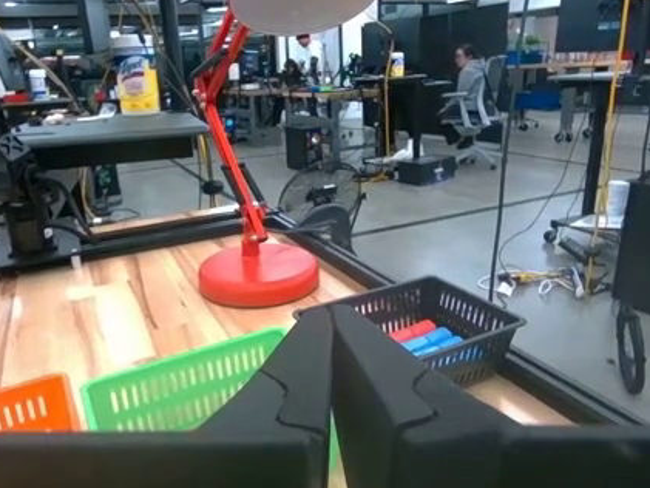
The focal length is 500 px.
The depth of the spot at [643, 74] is 229.8 centimeters.
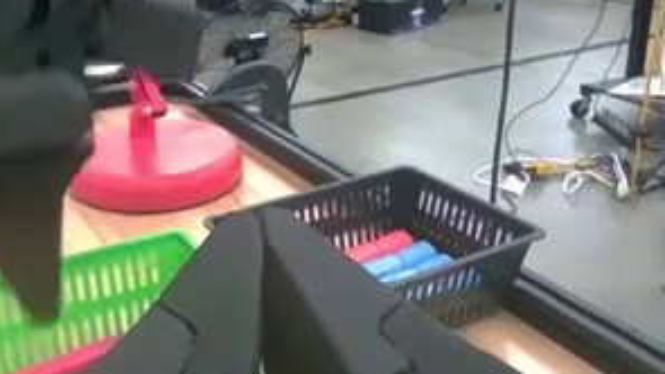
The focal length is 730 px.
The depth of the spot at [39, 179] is 25.9 centimeters.
